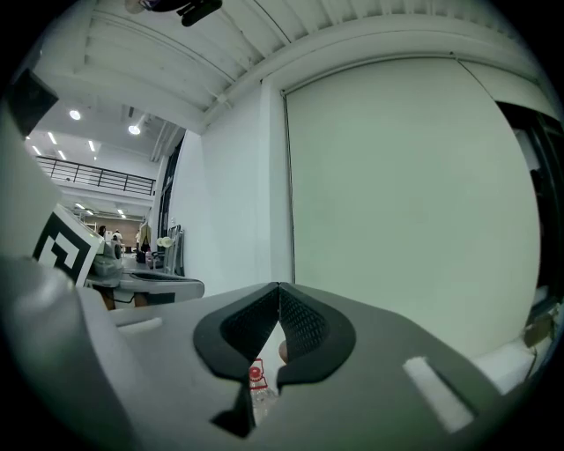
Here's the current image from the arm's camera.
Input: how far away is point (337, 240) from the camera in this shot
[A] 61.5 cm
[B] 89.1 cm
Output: A
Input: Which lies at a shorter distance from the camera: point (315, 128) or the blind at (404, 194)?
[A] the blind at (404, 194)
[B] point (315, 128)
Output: A
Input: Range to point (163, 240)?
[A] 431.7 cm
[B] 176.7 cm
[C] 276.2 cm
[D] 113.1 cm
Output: D
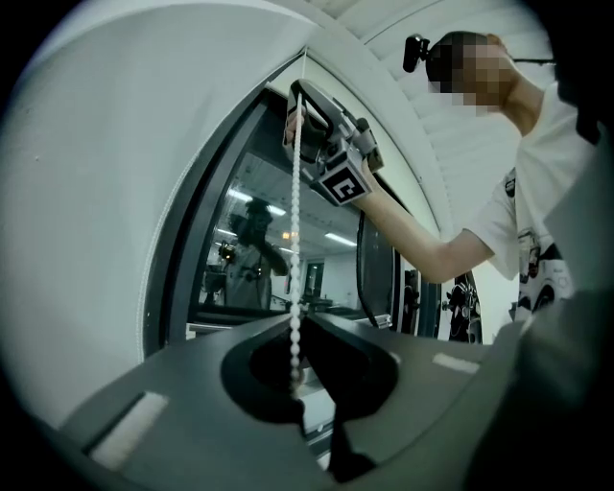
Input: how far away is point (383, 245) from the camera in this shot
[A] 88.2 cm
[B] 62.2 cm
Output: B
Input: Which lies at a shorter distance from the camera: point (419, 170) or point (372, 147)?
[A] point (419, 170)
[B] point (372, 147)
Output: B
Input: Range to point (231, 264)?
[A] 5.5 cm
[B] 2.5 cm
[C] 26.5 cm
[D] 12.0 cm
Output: C
